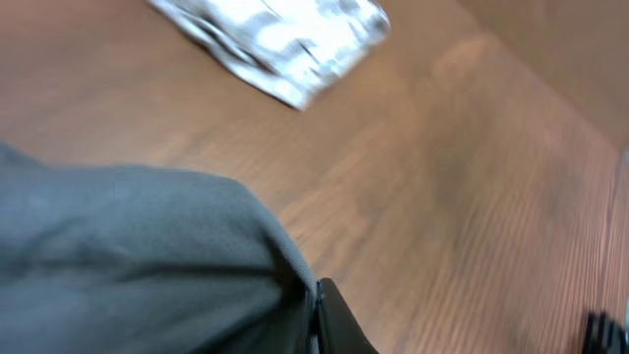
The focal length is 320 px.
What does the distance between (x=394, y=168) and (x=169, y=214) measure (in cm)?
24.9

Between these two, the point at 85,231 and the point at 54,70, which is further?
the point at 54,70

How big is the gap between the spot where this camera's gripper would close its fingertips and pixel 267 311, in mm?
186

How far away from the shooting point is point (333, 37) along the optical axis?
0.398m

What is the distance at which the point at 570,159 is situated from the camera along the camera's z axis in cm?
52.6

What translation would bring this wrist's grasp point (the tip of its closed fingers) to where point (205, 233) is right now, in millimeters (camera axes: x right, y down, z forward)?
(-88, 12, 165)

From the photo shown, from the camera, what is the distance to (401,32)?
0.502 meters

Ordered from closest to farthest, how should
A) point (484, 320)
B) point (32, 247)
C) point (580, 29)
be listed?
point (32, 247)
point (484, 320)
point (580, 29)

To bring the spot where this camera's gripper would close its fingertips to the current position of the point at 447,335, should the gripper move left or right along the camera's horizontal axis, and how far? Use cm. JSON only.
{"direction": "right", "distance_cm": 13.2}

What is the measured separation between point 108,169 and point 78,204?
37 millimetres

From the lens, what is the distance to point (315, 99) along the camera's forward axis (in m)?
0.381

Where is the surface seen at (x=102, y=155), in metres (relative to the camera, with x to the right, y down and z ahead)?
(-0.181, -0.019, 0.269)

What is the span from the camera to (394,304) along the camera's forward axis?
309 mm

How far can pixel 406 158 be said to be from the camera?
394 mm

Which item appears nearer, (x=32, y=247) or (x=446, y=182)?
(x=32, y=247)

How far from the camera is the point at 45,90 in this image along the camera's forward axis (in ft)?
0.900

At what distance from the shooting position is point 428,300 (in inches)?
12.77

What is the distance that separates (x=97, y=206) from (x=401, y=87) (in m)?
0.384

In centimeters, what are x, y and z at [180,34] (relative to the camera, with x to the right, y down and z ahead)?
(-14.9, -15.8, 34.9)

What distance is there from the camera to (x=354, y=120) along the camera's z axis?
15.36 inches

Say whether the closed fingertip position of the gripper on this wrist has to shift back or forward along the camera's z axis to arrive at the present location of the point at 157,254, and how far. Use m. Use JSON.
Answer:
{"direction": "forward", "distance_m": 0.150}

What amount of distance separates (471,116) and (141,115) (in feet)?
1.436

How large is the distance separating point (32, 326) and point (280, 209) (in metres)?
0.195

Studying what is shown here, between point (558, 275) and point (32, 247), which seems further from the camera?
point (558, 275)

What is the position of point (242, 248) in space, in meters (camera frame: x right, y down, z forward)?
(-0.061, 0.059, 0.268)

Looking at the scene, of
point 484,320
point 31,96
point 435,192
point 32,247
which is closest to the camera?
point 32,247

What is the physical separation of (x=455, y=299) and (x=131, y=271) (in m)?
0.308
